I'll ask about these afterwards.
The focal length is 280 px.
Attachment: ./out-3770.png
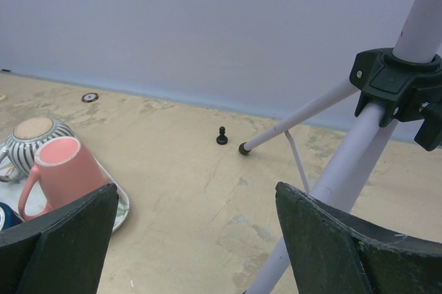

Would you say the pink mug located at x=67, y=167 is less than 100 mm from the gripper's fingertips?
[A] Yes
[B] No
[B] No
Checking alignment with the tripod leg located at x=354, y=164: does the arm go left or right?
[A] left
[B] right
[B] right
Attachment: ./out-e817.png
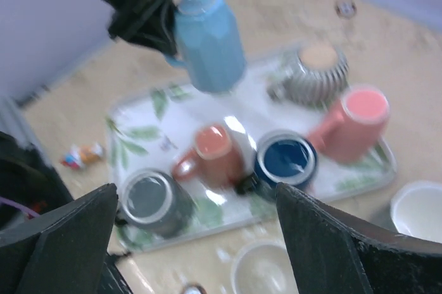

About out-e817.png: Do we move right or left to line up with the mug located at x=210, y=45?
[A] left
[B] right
[B] right
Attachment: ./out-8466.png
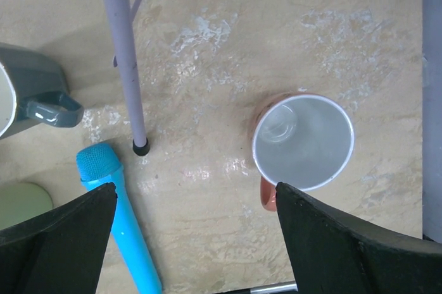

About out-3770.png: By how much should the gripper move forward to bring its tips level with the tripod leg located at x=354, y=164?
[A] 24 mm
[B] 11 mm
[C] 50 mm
[A] 24 mm
